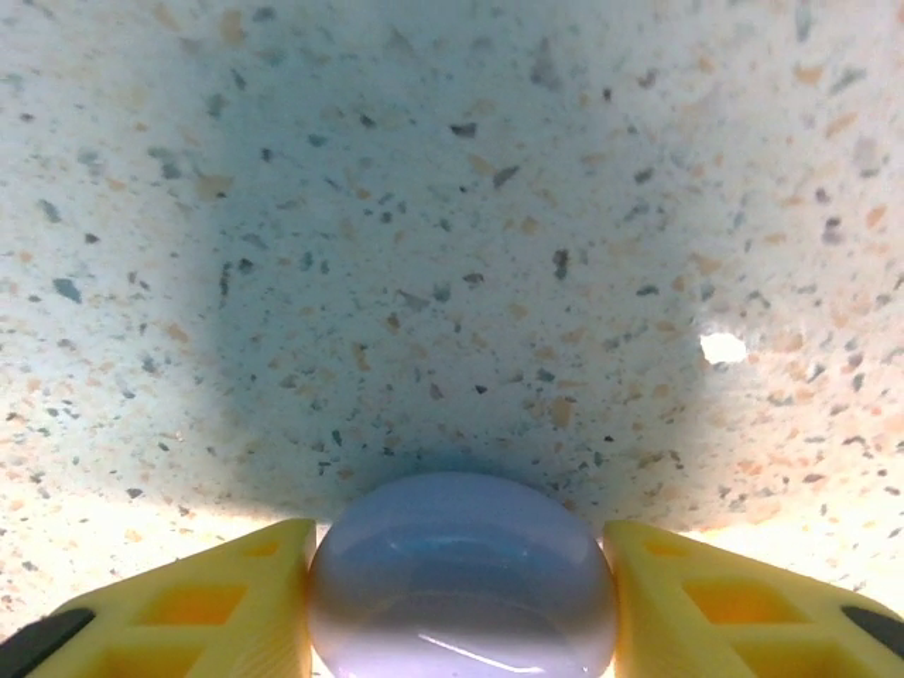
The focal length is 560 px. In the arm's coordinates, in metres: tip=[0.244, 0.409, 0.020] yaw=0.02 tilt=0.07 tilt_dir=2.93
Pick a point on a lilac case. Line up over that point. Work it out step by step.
Lilac case: pixel (462, 579)
Spot straight below the gripper: (462, 550)
Error right in the image ~ 0.001 m
Error up in the image ~ 0.008 m (measured parallel to the ground, though from here the point appears below the landing spot)
Image right, in the arm's axes = (cos(yaw), sin(yaw)) = (cos(0.02), sin(0.02)) = (1.000, 0.020)
Image up, in the arm's axes = (-sin(yaw), cos(yaw)) = (-0.020, 1.000)
Move = error right * image right + error up * image up = 0.001 * (1.000, 0.020) + 0.008 * (-0.020, 1.000) = (0.001, 0.008) m
Target = tip + move = (0.244, 0.409) + (0.001, 0.008) = (0.245, 0.417) m
Distance to move = sqrt(0.001**2 + 0.008**2) = 0.008 m
Lined up before the move (within 0.02 m)? 0.008 < 0.02, so yes
